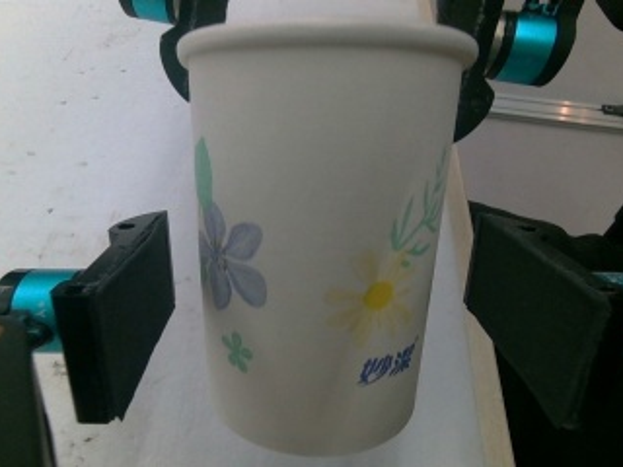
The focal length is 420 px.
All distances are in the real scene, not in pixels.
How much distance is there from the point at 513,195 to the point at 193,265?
0.931 metres

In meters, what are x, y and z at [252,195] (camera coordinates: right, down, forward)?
(-0.010, -0.006, 0.071)

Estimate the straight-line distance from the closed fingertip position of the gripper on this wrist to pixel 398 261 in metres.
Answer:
0.038

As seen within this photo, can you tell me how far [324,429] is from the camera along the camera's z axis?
81mm

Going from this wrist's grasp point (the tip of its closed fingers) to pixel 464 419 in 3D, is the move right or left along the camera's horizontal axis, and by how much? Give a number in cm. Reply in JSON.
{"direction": "right", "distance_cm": 5.4}

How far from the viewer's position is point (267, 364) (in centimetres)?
7.9

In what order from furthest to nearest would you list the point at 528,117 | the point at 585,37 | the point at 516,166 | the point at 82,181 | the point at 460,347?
the point at 585,37
the point at 528,117
the point at 516,166
the point at 82,181
the point at 460,347

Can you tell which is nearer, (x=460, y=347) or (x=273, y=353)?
(x=273, y=353)

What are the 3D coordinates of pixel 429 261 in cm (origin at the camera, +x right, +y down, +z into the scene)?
(2.3, 0.5, 8.4)

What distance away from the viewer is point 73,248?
19.1cm

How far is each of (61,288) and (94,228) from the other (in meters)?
0.144

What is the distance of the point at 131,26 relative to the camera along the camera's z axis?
0.960 feet

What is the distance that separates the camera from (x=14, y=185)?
0.687 ft

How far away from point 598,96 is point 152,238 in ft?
4.400

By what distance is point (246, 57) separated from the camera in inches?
2.59

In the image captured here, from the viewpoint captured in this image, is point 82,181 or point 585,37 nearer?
point 82,181

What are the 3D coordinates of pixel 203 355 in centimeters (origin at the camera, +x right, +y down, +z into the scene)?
(-4.4, 4.9, 16.8)

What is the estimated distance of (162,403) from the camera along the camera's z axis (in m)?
0.157

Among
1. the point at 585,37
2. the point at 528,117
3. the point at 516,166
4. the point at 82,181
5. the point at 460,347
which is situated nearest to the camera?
the point at 460,347

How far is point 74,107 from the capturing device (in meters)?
0.244

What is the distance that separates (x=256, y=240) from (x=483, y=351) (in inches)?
5.43

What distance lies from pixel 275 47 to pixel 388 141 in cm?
2.3

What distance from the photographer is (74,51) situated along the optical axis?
27.4 cm

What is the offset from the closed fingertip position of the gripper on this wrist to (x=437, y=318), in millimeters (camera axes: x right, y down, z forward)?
(50, 30, 70)

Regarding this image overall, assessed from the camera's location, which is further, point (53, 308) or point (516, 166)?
point (516, 166)

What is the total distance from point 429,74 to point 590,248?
13.33 inches

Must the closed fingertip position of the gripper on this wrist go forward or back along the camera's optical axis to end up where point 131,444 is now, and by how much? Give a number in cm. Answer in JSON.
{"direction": "forward", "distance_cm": 3.5}
